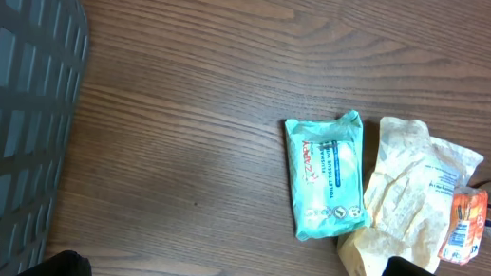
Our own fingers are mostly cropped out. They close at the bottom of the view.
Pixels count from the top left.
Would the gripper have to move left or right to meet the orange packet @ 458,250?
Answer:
right
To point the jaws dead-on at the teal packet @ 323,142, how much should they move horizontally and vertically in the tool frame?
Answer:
right: 8.9 centimetres, down: 4.6 centimetres
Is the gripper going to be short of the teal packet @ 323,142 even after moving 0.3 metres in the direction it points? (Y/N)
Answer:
N
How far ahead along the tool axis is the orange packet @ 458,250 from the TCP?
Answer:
17.0 centimetres
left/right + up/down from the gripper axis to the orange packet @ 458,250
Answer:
right: 23.0 centimetres, down: 14.7 centimetres
